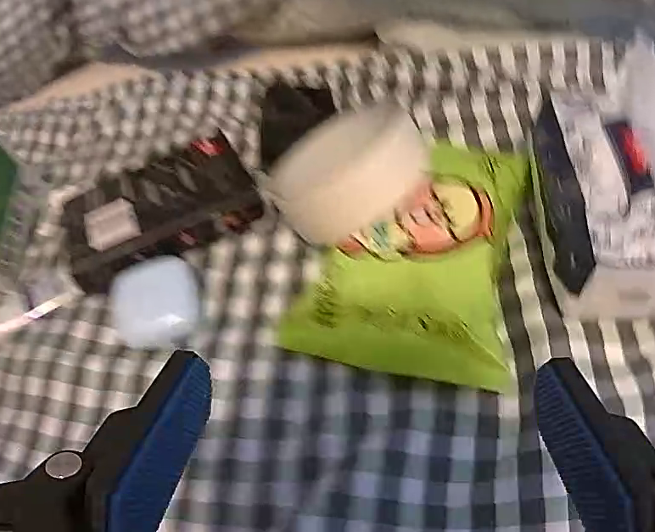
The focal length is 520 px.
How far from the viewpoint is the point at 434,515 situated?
0.589 ft

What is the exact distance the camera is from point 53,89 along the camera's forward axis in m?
0.477

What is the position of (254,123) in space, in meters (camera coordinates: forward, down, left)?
(0.357, -0.099, 0.053)

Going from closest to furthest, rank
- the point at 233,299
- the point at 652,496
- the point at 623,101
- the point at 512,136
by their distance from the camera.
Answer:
1. the point at 652,496
2. the point at 623,101
3. the point at 233,299
4. the point at 512,136

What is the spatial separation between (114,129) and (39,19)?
0.556ft

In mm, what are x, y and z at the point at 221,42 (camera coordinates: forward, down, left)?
(400, -183, 91)

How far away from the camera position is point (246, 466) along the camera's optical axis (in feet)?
0.681

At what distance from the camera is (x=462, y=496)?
0.183m

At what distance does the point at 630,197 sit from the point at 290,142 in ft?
0.606

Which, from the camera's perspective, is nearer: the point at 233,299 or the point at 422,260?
the point at 422,260

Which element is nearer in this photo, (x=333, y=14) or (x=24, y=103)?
(x=333, y=14)

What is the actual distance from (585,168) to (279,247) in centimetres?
16.1

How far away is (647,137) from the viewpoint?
0.193m

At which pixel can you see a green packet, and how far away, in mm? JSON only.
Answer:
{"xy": [417, 264], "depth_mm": 221}

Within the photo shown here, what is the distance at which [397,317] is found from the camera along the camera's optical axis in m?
0.219

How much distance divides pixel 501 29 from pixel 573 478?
0.338m

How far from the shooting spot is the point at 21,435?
0.229m

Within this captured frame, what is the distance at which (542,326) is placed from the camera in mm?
218
